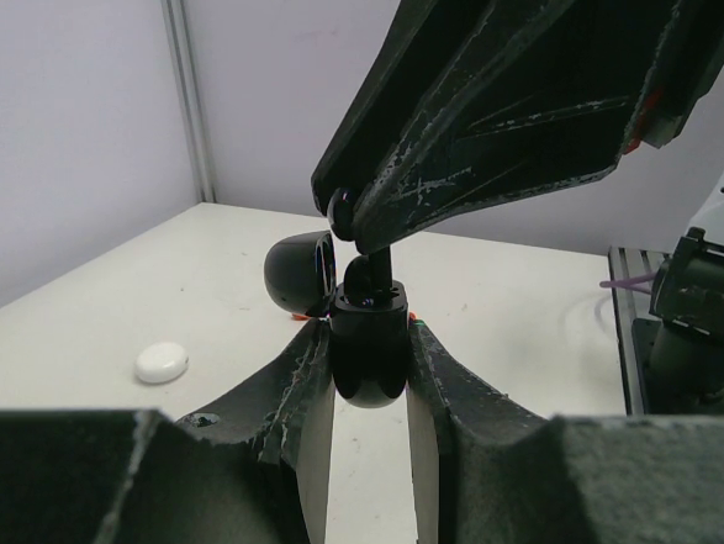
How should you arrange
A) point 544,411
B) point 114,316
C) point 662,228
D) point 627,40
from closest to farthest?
1. point 627,40
2. point 544,411
3. point 114,316
4. point 662,228

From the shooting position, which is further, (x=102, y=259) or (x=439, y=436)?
(x=102, y=259)

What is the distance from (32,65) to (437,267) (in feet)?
1.89

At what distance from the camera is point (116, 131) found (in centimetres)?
73.4

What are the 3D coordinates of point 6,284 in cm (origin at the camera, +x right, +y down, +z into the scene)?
(-45.1, 1.6, 61.6)

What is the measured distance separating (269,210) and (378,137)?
81.6 cm

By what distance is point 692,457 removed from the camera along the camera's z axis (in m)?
0.03

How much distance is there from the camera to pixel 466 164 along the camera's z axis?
0.12 metres

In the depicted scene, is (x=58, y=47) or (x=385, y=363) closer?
(x=385, y=363)

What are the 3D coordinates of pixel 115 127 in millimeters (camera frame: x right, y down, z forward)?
(-372, -218, 731)

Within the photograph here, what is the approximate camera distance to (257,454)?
0.05 meters

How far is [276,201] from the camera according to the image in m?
0.90

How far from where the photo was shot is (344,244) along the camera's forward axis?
73.0cm

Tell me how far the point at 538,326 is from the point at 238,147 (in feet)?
2.00

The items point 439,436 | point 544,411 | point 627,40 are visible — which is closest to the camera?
point 439,436

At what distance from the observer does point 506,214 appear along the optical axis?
75.5cm

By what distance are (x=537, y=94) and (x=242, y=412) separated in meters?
0.10

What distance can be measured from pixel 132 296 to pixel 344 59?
46.1cm

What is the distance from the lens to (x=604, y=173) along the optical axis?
134 millimetres

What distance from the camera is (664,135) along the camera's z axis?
0.428 feet

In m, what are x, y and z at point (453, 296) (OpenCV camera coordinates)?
(0.113, 0.031, 0.598)

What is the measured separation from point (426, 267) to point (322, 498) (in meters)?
0.56

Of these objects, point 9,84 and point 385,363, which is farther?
point 9,84
